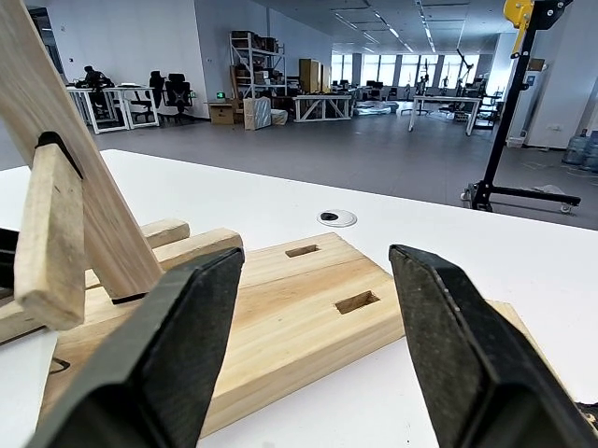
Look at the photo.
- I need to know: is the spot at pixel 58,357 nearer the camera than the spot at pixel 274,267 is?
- yes
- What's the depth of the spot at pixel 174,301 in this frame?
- 6.1 cm or so.
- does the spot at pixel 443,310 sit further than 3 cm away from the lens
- yes
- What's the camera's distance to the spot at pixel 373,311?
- 20.5 cm or so.
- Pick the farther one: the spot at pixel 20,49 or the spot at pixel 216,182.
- I think the spot at pixel 216,182.
